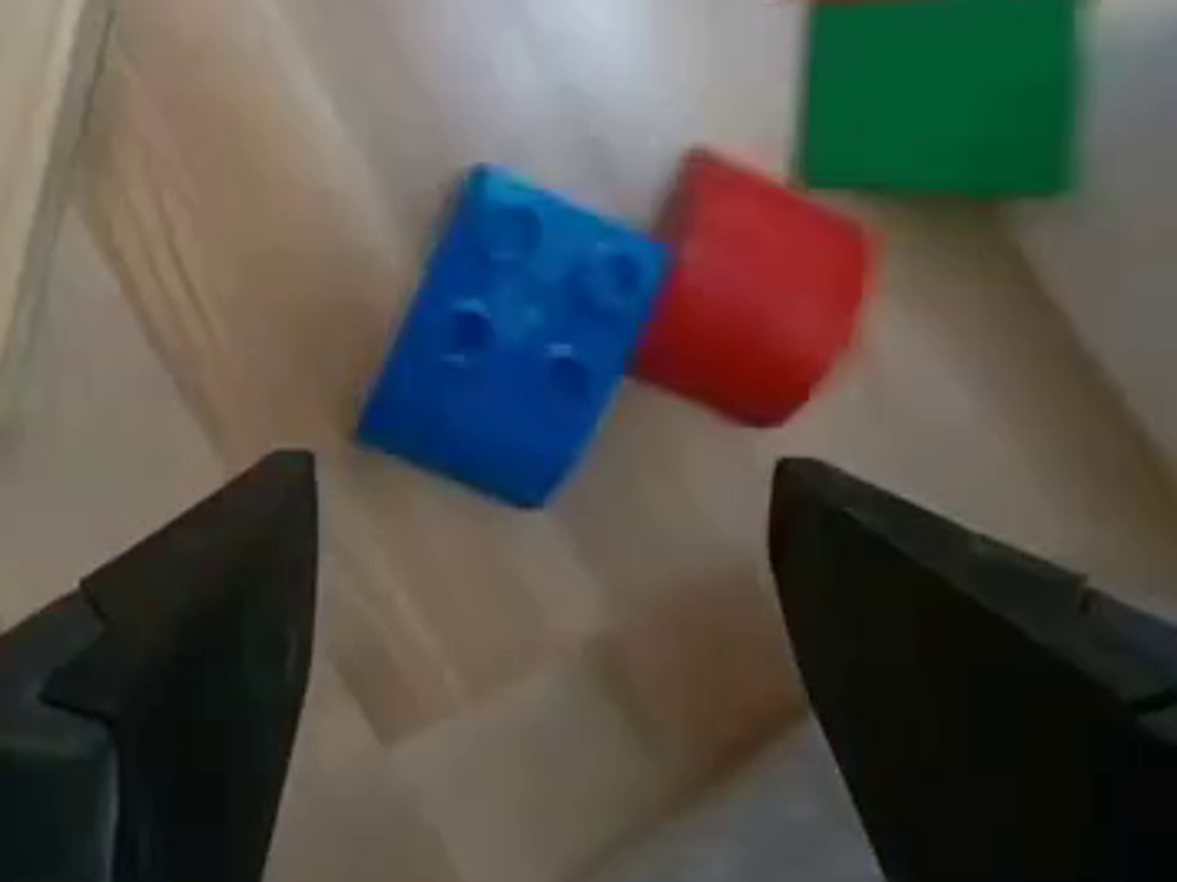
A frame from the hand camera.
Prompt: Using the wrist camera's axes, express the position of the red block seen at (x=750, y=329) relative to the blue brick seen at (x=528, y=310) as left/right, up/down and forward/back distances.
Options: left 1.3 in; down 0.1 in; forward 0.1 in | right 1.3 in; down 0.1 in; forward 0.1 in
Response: right 1.3 in; down 0.1 in; forward 0.1 in

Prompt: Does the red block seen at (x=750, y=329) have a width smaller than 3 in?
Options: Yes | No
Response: Yes

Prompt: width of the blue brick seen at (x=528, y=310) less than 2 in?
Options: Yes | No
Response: Yes

